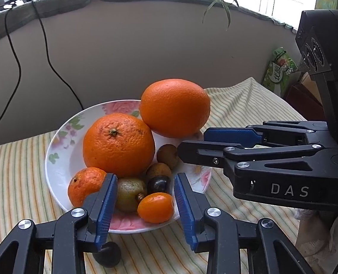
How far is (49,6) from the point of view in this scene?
0.21 m

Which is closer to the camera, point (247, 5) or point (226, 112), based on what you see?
point (226, 112)

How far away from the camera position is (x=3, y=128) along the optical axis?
29.1 centimetres

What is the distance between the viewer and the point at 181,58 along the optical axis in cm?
45.5

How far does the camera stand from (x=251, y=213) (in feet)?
0.59

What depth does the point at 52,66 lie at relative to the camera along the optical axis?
0.29m

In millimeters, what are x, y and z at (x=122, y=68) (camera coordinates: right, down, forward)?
(-104, -157, 387)

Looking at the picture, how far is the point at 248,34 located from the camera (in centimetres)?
52.6

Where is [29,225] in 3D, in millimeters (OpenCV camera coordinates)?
(-63, 42, 58)

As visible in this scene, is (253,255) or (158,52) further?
(158,52)

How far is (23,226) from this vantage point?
2.20 inches

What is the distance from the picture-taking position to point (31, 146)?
0.20 meters

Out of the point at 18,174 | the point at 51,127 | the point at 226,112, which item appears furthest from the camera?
the point at 51,127

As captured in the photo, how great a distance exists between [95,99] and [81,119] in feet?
0.69

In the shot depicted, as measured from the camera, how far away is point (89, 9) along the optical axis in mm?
260

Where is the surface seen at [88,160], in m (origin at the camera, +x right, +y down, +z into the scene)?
(-0.074, 0.023, 0.156)

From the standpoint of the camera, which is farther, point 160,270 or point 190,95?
point 190,95

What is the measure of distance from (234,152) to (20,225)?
0.12 m

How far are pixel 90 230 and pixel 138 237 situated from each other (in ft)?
0.32

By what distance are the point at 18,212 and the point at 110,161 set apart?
0.13 meters

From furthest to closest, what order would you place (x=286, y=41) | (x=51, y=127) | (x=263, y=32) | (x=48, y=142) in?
(x=286, y=41) → (x=263, y=32) → (x=51, y=127) → (x=48, y=142)

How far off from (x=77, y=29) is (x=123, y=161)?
290 mm

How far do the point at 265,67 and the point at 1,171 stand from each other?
0.94 m
